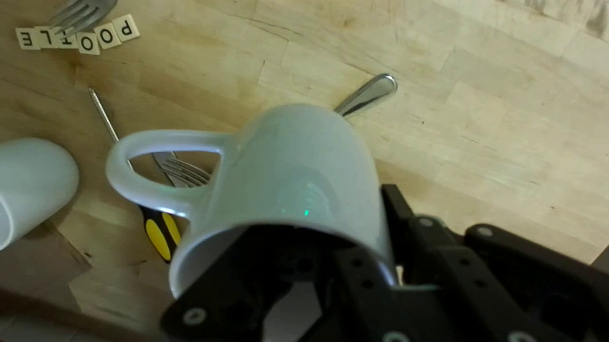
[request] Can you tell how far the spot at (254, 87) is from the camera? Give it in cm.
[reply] about 32.5 centimeters
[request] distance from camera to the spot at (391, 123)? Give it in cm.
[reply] about 32.7 centimeters
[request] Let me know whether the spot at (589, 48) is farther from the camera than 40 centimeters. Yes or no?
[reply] no
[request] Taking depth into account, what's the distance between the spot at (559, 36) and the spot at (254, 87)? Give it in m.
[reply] about 0.257 meters
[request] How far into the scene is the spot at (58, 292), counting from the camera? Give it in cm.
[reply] about 45.4 centimeters
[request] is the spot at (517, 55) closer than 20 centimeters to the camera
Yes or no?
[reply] no
